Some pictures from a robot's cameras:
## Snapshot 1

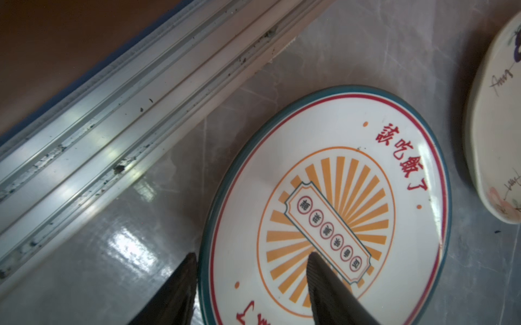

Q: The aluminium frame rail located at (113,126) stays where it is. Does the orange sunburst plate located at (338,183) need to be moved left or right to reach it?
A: left
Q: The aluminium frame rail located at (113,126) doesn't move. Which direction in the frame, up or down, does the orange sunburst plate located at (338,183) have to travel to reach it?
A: up
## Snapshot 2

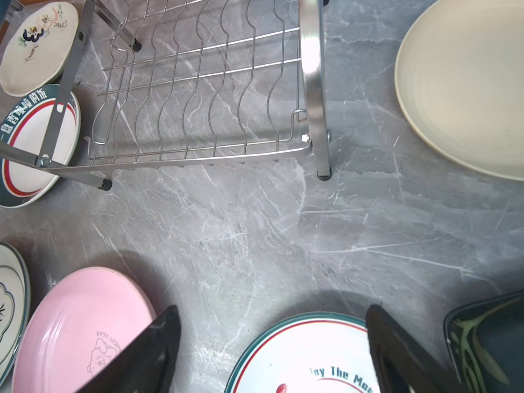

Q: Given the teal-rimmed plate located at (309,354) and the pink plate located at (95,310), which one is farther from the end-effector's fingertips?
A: the pink plate
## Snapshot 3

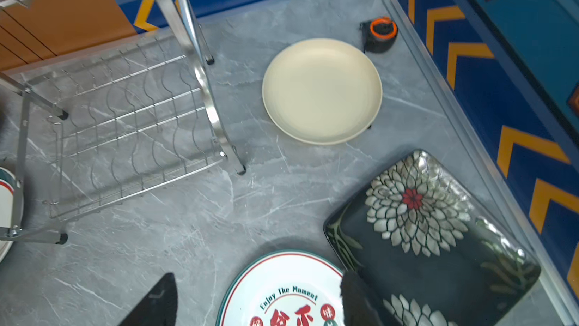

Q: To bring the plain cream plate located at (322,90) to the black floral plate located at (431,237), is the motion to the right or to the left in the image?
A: right
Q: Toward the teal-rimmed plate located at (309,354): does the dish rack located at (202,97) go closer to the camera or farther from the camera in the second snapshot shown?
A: closer
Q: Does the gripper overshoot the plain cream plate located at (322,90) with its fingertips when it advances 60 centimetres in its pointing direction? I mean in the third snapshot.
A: yes
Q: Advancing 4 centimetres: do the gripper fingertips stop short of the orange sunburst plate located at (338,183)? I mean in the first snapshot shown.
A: yes
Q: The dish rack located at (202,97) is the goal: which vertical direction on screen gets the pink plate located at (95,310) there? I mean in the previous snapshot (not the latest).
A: up
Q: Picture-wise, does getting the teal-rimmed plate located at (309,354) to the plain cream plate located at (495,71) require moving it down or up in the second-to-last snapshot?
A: up
